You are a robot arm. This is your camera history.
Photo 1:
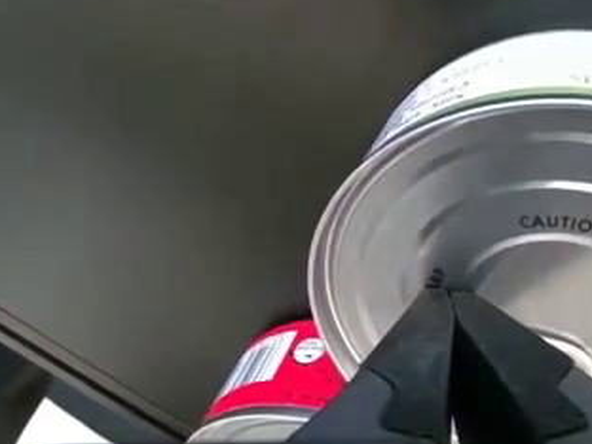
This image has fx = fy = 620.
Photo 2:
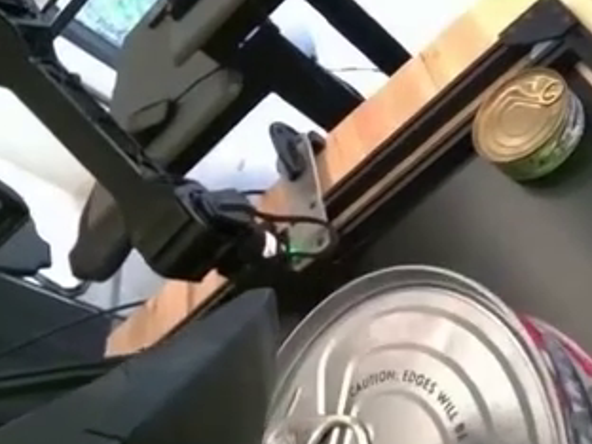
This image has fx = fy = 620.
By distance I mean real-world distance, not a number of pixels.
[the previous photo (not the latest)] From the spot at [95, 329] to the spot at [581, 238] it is 16 centimetres.
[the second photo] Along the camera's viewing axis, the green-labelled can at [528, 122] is 45 centimetres out.
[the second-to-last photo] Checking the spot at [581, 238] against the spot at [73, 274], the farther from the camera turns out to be the spot at [73, 274].
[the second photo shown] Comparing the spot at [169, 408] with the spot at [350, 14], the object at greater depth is the spot at [350, 14].
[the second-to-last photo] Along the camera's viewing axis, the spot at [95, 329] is 21 centimetres out.
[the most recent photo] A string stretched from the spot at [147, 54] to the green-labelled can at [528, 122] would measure 87 centimetres.
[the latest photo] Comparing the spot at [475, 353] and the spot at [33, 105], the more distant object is the spot at [33, 105].
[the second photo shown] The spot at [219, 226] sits 59 centimetres from the camera.
